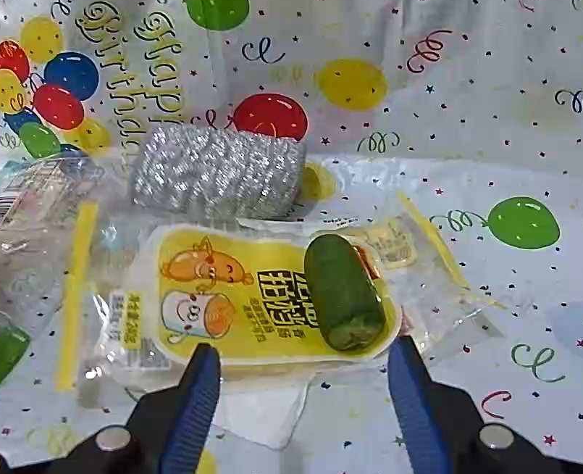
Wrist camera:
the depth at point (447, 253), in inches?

roughly 10.2 in

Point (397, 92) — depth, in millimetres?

roughly 283 mm

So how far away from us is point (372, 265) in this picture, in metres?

roughly 0.243 m

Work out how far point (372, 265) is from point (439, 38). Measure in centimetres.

roughly 15.1 cm

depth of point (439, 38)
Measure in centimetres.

roughly 25.5 cm

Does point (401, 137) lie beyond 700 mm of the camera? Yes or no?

no

